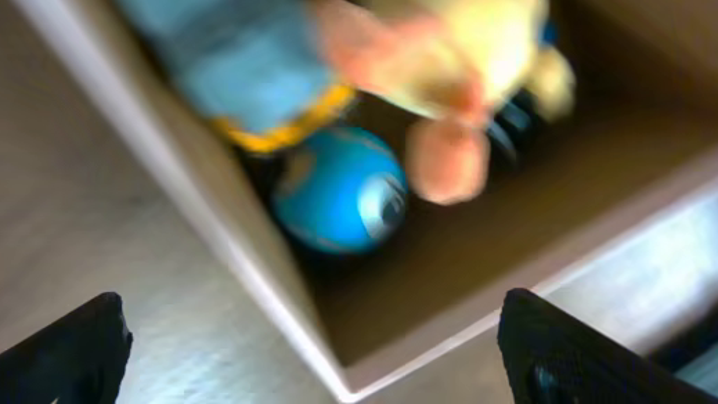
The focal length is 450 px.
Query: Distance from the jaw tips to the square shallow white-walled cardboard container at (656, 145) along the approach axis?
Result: Approx. 91 mm.
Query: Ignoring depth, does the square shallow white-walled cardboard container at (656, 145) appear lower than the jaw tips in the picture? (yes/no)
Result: No.
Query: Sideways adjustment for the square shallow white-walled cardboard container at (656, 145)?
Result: Right by 135 mm.
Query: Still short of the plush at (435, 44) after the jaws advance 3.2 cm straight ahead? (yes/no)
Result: Yes.
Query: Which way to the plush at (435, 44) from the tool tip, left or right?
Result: Right.
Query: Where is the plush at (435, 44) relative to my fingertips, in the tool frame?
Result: Right by 38 mm; up by 41 mm; forward by 74 mm.
